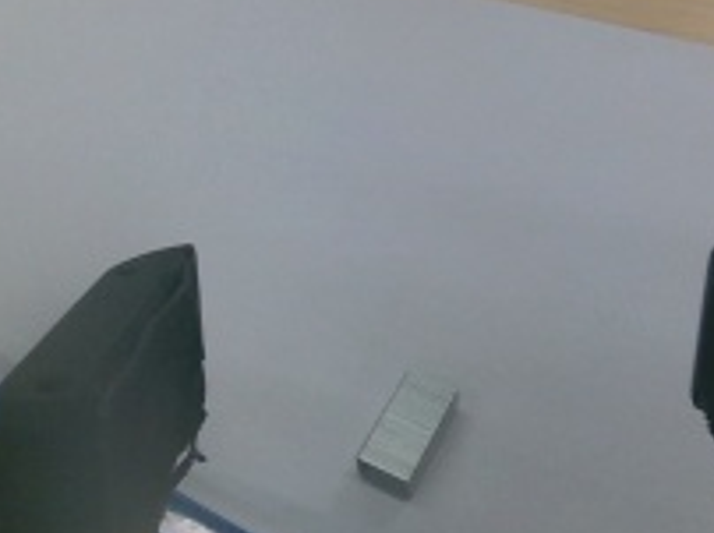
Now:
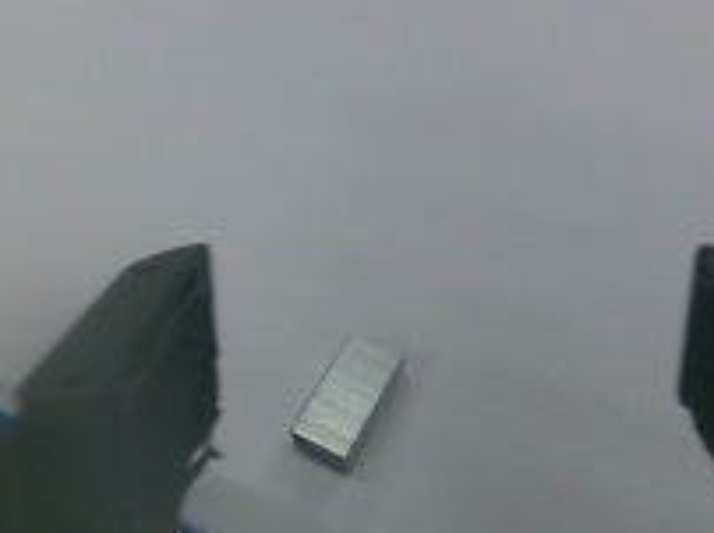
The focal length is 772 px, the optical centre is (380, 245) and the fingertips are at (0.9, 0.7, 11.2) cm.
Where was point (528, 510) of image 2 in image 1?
[577, 531]
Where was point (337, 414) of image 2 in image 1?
[399, 443]
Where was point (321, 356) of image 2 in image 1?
[383, 390]
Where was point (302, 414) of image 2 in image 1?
[366, 443]
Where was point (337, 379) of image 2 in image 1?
[398, 411]
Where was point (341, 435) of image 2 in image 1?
[402, 461]
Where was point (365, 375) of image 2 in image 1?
[423, 408]
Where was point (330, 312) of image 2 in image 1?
[388, 352]
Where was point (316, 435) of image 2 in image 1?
[379, 461]
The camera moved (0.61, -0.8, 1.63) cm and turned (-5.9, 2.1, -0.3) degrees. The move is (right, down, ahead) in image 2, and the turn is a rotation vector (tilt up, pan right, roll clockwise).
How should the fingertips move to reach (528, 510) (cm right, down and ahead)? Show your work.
Match in image 1: (577, 531)
Lens distortion: small
With the camera's turn undone = (577, 531) rotated by (5.9, -2.1, 0.3) degrees = (540, 443)
Parallax in y = 443 − 510 = -67 px
Pixels from centre = 443 − 245 = 198 px
Depth = (focal length × move down − pixels from centre × move ahead) ÷ parallax = (772 × (-0.8) − 198 × 1.63) ÷ (-67) = (-617.6 − 322.74) ÷ (-67) = -940.34 ÷ (-67) = 14.0 cm
Right of the camera = (x − centre x) × depth ÷ focal length = (528 − 380) × 14.0 ÷ 772 = 2.7 cm
Down from the camera = (y − centre y) × depth ÷ focal length = (510 − 245) × 14.0 ÷ 772 = 4.8 cm
From the fingertips = (right, down, depth) − fingertips = (2.7, 4.8, 14.0) − (0.9, 0.7, 11.2) = (1.8, 4.1, 2.8) cm
Would closing now pinch that exact spot? no
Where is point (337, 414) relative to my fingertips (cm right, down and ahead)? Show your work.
Match in image 1: (399, 443)
Lens distortion: small
With the camera's turn undone = (399, 443) rotated by (5.9, -2.1, 0.3) degrees = (370, 360)
Parallax in y = 360 − 414 = -54 px
Pixels from centre = 360 − 245 = 115 px
Depth = (focal length × move down − pixels from centre × move ahead) ÷ parallax = (772 × (-0.8) − 115 × 1.63) ÷ (-54) = (-617.6 − 187.45) ÷ (-54) = -805.05 ÷ (-54) = 14.9 cm
Right of the camera = (x − centre x) × depth ÷ focal length = (337 − 380) × 14.9 ÷ 772 = -0.8 cm
Down from the camera = (y − centre y) × depth ÷ focal length = (414 − 245) × 14.9 ÷ 772 = 3.3 cm
From the fingertips = (right, down, depth) − fingertips = (-0.8, 3.3, 14.9) − (0.9, 0.7, 11.2) = (-1.7, 2.6, 3.7) cm
Would closing now pinch that exact spot? no
